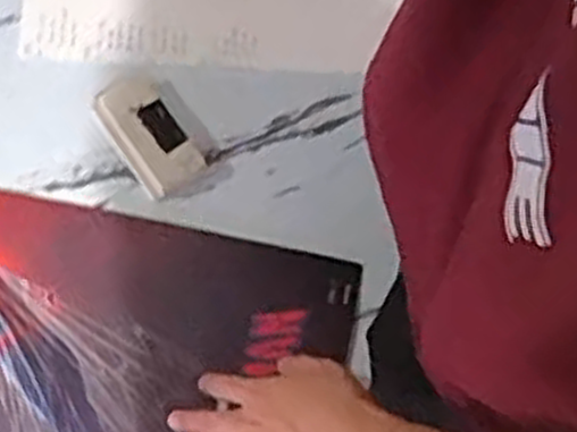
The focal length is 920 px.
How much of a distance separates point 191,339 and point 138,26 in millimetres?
292

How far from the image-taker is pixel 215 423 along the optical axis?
26.23 inches

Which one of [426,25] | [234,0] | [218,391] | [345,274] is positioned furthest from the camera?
[234,0]

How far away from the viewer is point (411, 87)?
0.528 metres

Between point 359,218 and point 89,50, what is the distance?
0.921 feet

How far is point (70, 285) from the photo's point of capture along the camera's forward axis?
736 millimetres

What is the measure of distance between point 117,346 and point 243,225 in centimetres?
14.8

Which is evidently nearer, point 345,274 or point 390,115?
point 390,115

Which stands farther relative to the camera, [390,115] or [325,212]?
[325,212]

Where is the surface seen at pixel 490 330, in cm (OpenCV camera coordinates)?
(7.8, 4.5, 37.2)

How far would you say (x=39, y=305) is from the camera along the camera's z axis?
727mm

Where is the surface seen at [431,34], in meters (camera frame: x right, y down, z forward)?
(0.073, -0.094, 0.505)

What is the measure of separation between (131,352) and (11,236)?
14.3 cm

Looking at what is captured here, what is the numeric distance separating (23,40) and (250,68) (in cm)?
20.3

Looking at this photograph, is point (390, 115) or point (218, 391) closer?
point (390, 115)

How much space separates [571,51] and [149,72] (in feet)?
1.751

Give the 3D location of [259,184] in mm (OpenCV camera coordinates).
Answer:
(-26, -27, 792)

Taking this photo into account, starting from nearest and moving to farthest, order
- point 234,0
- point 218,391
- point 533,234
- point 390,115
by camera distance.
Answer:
point 533,234, point 390,115, point 218,391, point 234,0

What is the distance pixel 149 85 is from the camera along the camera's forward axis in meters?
0.794

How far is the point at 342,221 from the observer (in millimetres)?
786

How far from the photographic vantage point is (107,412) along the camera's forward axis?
0.710 meters

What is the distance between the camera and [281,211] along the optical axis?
785 millimetres

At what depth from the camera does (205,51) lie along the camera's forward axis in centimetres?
82.5
